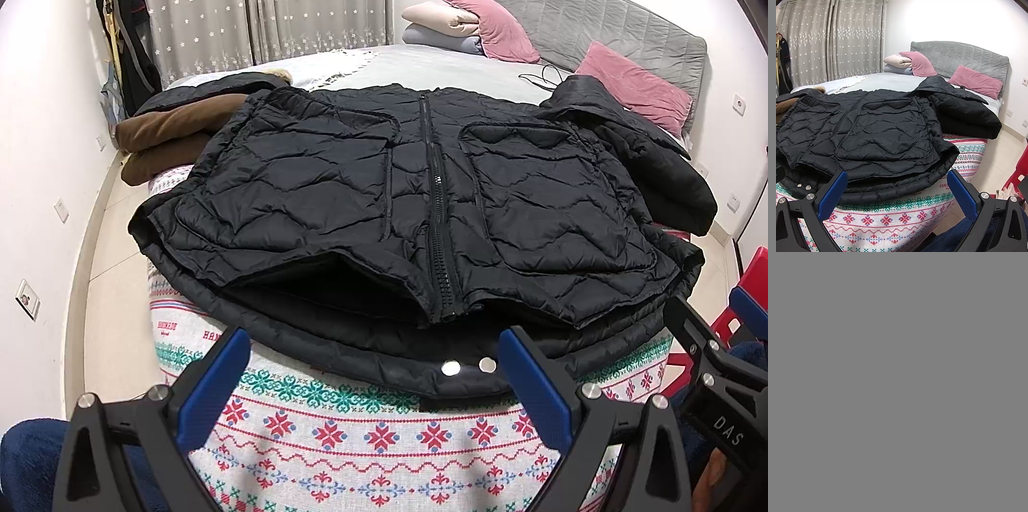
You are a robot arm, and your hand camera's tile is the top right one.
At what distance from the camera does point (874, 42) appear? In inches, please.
93.2 inches
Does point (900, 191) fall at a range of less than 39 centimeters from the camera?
Yes
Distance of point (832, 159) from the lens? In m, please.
0.204 meters
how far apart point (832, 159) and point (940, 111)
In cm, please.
32.8 centimeters
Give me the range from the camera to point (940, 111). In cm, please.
36.4 centimeters
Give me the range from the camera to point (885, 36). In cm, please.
248.2 centimeters
